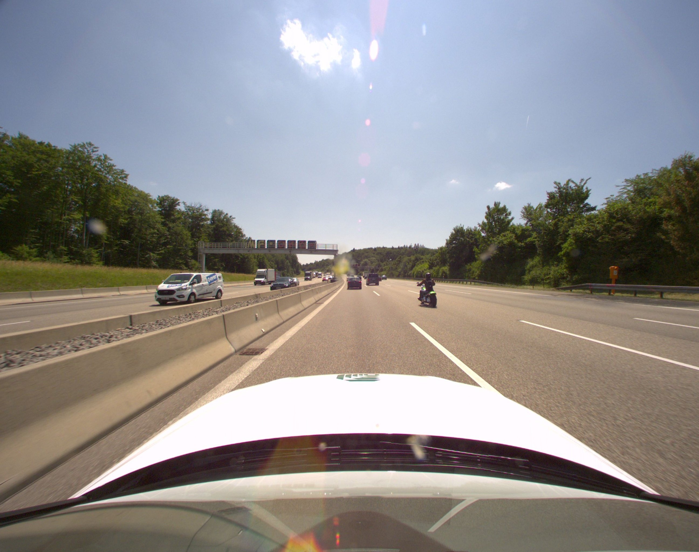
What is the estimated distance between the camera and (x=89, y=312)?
12788mm

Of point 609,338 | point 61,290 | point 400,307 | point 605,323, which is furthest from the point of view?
point 61,290

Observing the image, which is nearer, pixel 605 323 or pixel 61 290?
pixel 605 323

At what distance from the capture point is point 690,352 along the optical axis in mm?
4804

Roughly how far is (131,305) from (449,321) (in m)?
18.5

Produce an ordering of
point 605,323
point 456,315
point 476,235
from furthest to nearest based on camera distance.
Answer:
point 476,235, point 456,315, point 605,323

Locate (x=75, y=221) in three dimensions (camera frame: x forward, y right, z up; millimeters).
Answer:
(56520, -60161, 11349)

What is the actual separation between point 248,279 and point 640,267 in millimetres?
72592

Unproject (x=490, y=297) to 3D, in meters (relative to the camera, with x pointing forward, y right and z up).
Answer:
(17.01, 8.89, -1.46)

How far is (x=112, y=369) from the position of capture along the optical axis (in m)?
2.84

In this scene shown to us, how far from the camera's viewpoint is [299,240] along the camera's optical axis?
160 ft

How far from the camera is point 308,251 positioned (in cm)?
4774

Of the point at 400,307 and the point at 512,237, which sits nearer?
the point at 400,307

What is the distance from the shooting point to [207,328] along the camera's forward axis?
4.64m

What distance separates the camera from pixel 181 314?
679cm

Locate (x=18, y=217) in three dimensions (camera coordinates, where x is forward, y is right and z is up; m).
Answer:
(44.15, -56.76, 9.57)

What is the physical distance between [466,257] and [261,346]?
58.7 metres

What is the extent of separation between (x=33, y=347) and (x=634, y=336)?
1130 cm

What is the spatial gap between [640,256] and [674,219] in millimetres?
3204

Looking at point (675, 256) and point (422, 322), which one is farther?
point (675, 256)

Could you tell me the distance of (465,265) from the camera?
182 ft

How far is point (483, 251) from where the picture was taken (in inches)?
1843

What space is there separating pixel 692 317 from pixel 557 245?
2711 centimetres
